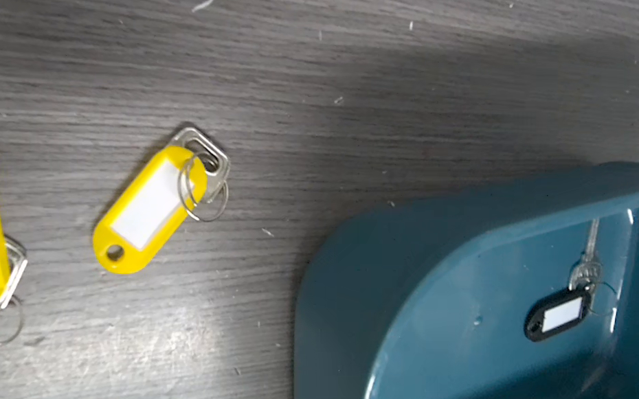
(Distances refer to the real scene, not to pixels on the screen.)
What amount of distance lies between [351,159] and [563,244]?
0.481ft

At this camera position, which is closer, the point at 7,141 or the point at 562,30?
the point at 7,141

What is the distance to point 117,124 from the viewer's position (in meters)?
0.143

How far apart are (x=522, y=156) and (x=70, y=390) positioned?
0.230 metres

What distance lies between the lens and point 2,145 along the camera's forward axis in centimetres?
12.5

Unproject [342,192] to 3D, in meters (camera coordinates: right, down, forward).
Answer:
(0.008, -0.003, 0.200)

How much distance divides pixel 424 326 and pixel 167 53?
170 mm

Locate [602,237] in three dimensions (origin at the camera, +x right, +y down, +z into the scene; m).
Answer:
(0.152, 0.020, 0.300)

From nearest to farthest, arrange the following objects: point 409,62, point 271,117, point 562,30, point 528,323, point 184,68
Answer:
point 184,68 < point 271,117 < point 409,62 < point 562,30 < point 528,323

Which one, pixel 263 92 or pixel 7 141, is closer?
pixel 7 141

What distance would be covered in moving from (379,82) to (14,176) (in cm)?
14.3

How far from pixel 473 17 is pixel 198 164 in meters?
0.137

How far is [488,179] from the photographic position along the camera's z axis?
0.246 meters

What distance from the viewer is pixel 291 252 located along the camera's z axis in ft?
0.633

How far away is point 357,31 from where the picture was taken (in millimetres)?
188

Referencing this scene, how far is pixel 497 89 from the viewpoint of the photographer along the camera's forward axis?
0.774 ft

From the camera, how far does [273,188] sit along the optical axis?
182 mm

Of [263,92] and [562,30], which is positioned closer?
[263,92]

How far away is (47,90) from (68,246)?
0.049 metres

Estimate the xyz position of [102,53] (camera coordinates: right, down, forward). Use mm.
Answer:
(-69, -44, 136)

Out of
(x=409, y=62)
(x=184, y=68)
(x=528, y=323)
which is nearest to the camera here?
(x=184, y=68)

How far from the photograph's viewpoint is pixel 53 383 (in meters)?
0.148

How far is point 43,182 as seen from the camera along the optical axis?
133mm
